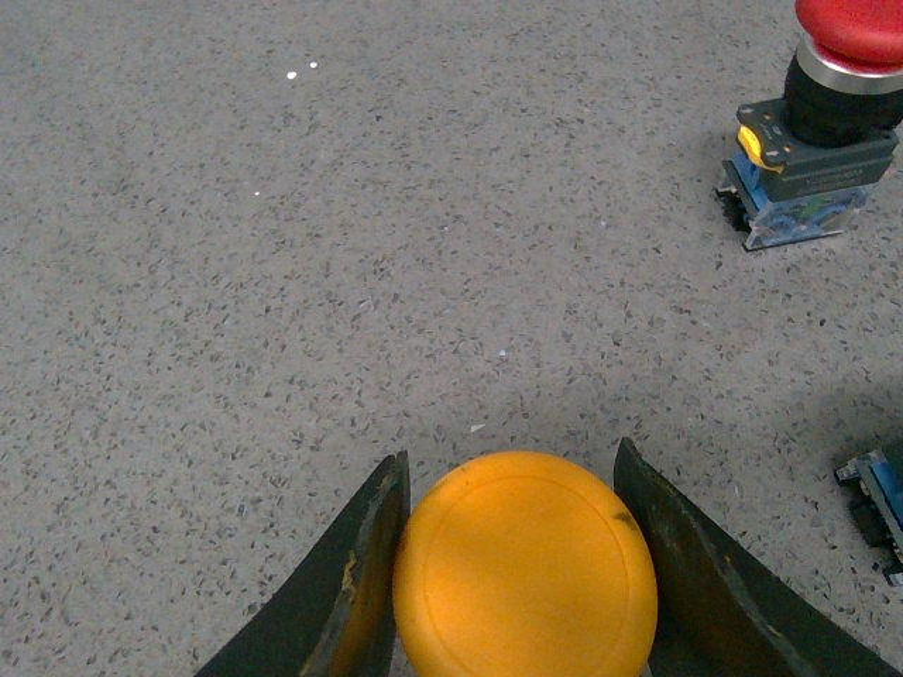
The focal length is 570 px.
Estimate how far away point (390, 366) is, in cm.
18.7
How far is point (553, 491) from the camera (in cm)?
8.3
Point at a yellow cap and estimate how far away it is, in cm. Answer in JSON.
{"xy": [525, 577], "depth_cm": 7.7}
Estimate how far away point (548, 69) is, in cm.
25.1
